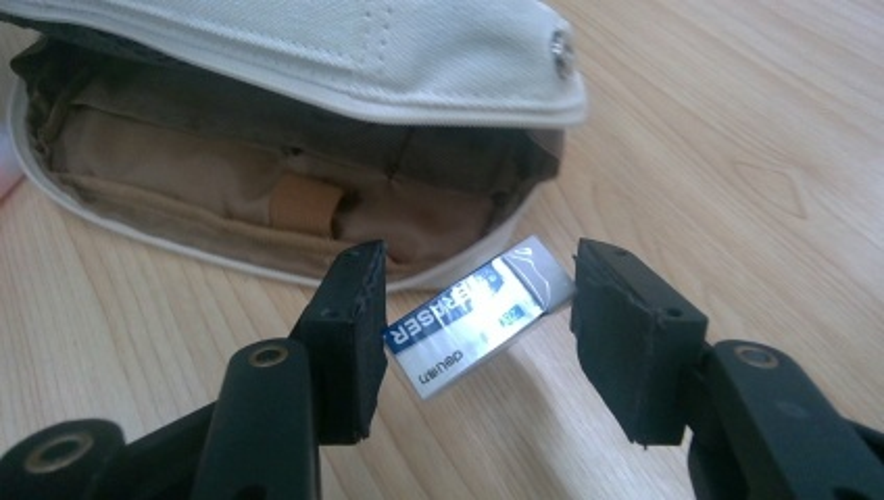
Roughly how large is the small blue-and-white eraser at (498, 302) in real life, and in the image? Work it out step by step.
Physical size ≈ 3.7 cm
Edge pixels: (402, 366), (557, 263)
Size in pixels = sqrt((557 - 402)^2 + (366 - 263)^2) = 186 px
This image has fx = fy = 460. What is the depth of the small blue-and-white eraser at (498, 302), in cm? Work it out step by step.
Distance = focal length * physical size / size in pixels = 460 * 3.7 / 186 = 9.2 cm
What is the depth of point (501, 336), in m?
0.09
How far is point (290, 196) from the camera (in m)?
0.16
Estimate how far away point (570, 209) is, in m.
0.17
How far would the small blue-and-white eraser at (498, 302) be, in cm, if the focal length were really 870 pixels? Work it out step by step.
Distance = focal length * physical size / size in pixels = 870 * 3.7 / 186 = 17.3 cm
